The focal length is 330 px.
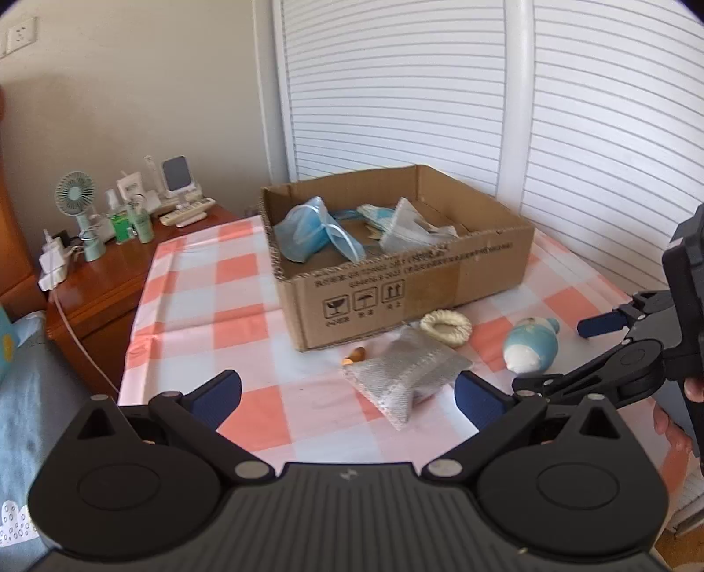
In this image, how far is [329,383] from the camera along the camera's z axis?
0.817 feet

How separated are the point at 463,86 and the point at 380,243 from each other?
1.278 ft

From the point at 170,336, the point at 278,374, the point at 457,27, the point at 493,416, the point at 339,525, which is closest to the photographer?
the point at 339,525

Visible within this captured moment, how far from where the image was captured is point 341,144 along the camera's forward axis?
0.81 meters

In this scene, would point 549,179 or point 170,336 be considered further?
point 549,179

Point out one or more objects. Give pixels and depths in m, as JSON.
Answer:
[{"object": "grey fabric pouch", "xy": [405, 374], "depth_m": 0.219}, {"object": "mint fan", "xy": [76, 194], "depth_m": 0.505}, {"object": "wooden nightstand", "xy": [110, 282], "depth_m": 0.491}, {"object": "blue-and-white plush toy", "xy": [530, 348], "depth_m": 0.212}, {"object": "cardboard box", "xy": [423, 282], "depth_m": 0.266}, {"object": "cream scrunchie", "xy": [445, 327], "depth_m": 0.280}]

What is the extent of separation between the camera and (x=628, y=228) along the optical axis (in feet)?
1.16

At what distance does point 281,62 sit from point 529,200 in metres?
0.81

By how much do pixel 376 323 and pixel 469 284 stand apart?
9.4 centimetres

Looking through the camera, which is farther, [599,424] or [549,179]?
[549,179]

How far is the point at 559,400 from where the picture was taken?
0.16 m

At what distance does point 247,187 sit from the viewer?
100.2 cm

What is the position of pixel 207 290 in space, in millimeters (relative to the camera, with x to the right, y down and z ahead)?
(-163, -3, 355)

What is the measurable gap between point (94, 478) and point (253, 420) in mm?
191

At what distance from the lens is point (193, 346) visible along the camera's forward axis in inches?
11.14

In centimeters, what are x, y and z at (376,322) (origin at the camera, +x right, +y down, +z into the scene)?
(2.4, 2.4, 27.6)

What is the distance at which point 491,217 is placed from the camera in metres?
0.34

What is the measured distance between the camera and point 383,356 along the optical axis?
236mm
